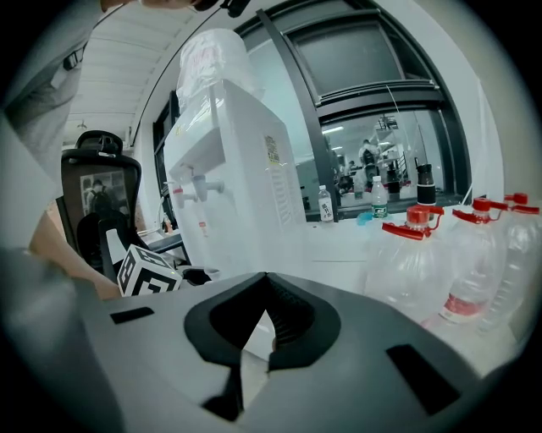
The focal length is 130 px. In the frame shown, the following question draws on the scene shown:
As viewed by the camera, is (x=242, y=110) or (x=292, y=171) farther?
(x=292, y=171)

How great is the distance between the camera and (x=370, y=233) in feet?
1.480

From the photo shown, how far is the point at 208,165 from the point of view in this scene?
242 mm

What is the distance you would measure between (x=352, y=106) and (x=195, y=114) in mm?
790

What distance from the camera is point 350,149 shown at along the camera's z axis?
26.35 inches

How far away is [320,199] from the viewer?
1.987ft

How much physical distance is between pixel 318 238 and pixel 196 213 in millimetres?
519

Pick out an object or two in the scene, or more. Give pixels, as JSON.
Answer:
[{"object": "white water dispenser", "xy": [240, 168]}]

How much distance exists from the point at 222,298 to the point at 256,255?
14.6 centimetres

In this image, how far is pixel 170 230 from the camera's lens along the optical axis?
1686 mm

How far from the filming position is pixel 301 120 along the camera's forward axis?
2.337 ft

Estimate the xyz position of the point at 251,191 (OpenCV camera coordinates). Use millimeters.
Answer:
(-30, -34, 199)

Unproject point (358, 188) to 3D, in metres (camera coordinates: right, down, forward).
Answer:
(0.570, -0.159, 0.715)

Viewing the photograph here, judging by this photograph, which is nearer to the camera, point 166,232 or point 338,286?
point 338,286

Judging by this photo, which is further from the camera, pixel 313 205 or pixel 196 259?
pixel 313 205

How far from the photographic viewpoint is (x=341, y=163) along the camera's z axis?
718 mm

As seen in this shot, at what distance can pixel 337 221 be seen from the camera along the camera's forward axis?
676 millimetres

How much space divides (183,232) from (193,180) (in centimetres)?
23.3
